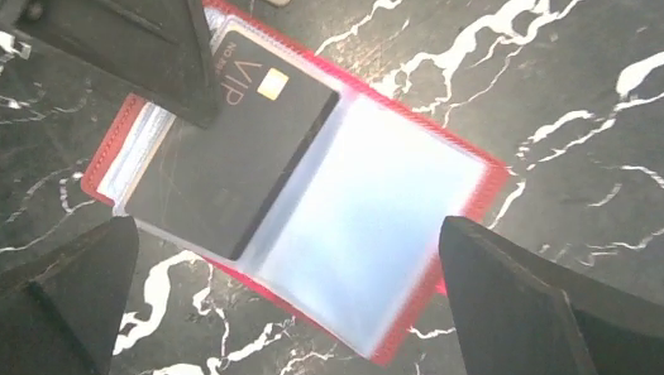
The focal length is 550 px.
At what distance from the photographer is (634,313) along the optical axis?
8.1 centimetres

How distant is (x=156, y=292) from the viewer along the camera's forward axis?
250 mm

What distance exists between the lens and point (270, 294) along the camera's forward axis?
251 mm

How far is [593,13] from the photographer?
0.241 metres

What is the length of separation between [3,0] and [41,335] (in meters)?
0.106

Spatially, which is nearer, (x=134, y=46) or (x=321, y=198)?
(x=134, y=46)

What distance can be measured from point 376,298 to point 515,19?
0.138 meters

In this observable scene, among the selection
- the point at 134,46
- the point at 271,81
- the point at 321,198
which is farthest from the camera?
the point at 321,198

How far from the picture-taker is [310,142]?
239 millimetres

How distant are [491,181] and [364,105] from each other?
0.214 feet

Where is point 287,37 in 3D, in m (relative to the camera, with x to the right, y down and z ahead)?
(-0.020, -0.067, 0.239)

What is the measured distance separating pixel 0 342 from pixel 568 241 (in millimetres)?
231

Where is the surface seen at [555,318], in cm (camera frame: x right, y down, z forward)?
(3.5, 2.0, 8.9)

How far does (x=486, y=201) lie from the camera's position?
0.815ft

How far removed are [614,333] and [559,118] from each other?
190 mm

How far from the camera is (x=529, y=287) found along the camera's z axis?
0.319ft

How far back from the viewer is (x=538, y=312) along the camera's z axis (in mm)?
94

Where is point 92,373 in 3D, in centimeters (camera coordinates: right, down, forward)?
(-5.1, 3.9, 11.5)

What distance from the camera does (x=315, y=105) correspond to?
0.227 meters

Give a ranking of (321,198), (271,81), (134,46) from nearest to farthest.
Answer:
(134,46) → (271,81) → (321,198)

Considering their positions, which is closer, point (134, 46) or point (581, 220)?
point (134, 46)

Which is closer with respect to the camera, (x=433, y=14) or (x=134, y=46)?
(x=134, y=46)
